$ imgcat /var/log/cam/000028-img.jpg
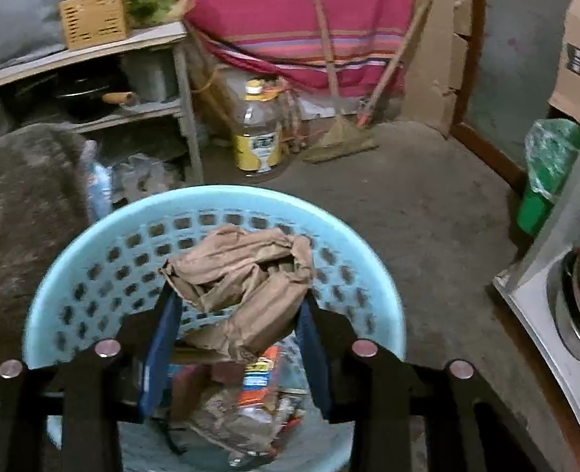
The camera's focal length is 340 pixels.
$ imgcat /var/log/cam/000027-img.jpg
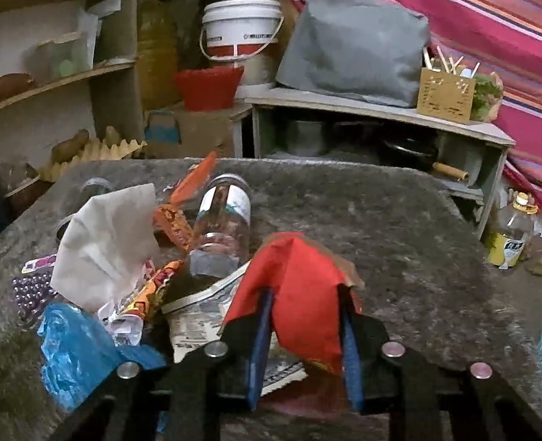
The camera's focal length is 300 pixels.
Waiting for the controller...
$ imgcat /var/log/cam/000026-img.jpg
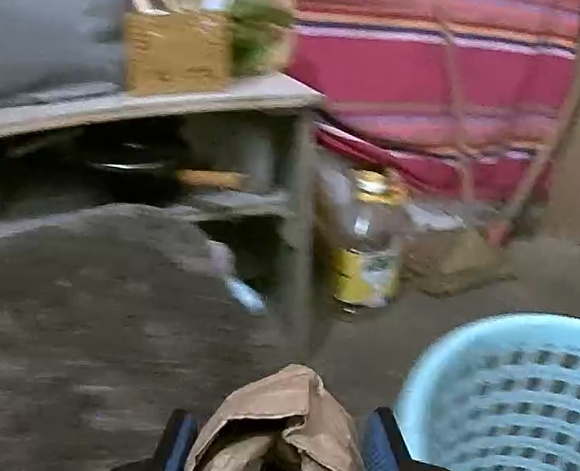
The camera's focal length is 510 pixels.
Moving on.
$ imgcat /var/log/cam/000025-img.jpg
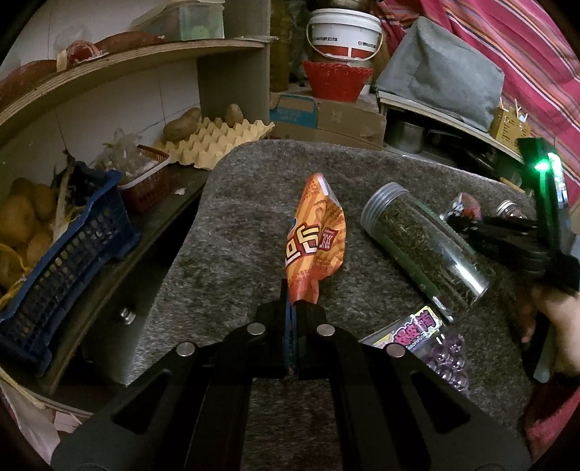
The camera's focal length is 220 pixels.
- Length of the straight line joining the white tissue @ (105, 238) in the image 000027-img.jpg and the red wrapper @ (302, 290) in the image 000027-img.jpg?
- About 18.6 cm, straight-line.
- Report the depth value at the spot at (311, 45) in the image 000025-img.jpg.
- It's roughly 64.6 cm from the lens.
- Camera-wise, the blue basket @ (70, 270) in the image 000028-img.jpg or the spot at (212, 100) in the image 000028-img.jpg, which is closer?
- Should be the blue basket @ (70, 270) in the image 000028-img.jpg.
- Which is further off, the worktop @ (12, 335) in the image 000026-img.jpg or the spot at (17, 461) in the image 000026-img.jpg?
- The more distant is the worktop @ (12, 335) in the image 000026-img.jpg.
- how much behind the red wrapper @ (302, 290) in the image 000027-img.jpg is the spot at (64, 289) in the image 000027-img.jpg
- About 9.2 cm.
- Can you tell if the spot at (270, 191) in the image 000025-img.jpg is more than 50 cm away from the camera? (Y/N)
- N
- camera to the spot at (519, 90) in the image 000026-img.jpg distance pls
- It's roughly 136.7 cm from the lens.
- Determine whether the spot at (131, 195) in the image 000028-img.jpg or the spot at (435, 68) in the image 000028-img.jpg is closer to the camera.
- The closer one is the spot at (131, 195) in the image 000028-img.jpg.
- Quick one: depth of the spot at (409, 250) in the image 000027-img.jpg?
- The depth is 29.6 cm.
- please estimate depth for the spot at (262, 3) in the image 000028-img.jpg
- 96.8 cm.
